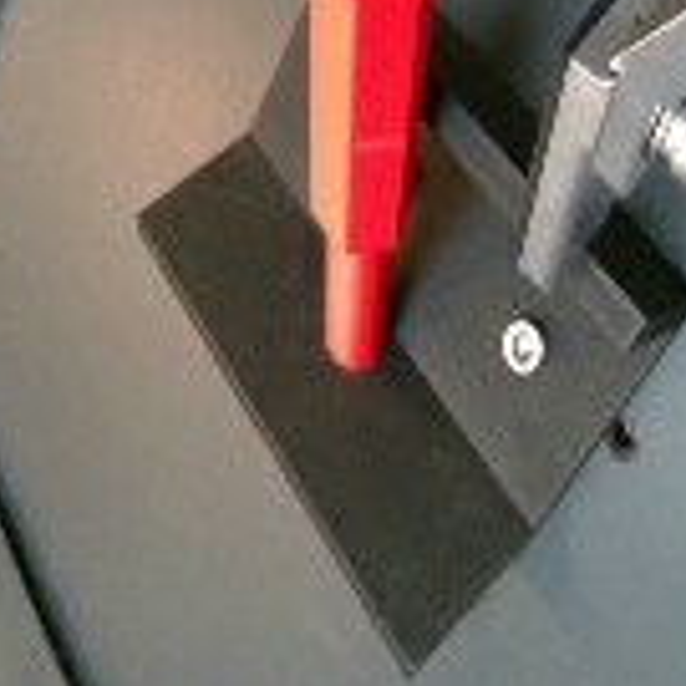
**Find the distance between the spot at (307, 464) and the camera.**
20.1 centimetres

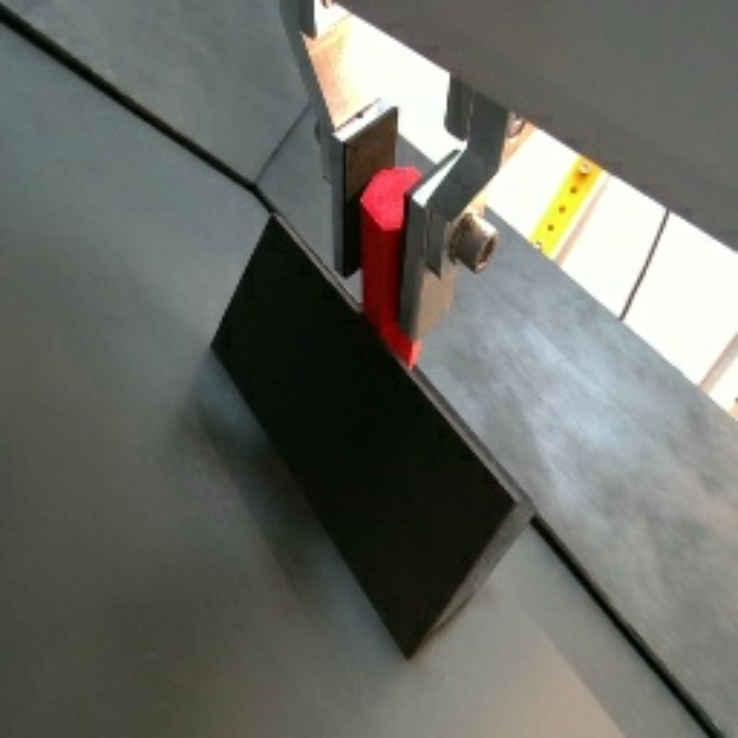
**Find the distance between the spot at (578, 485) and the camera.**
34.5 centimetres

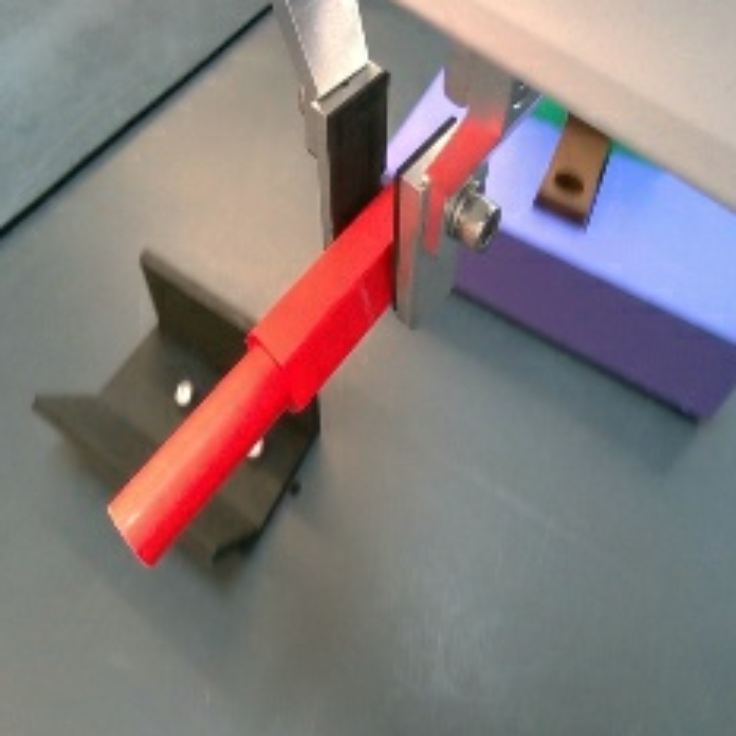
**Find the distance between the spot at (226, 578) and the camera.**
24.7 centimetres

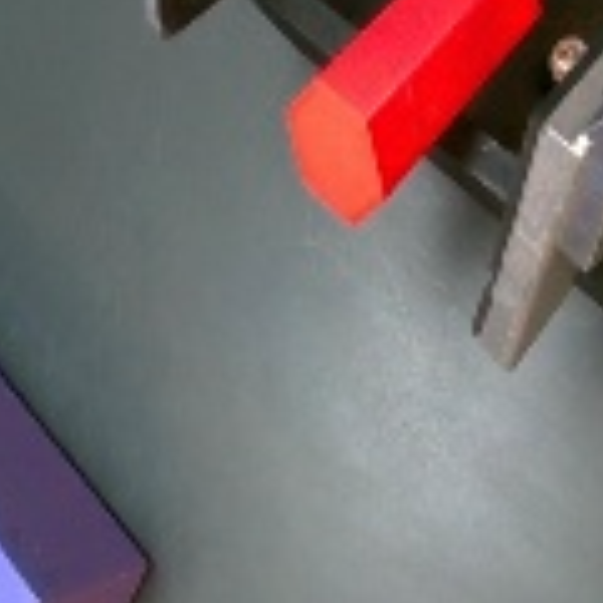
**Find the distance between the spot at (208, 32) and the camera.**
24.3 centimetres

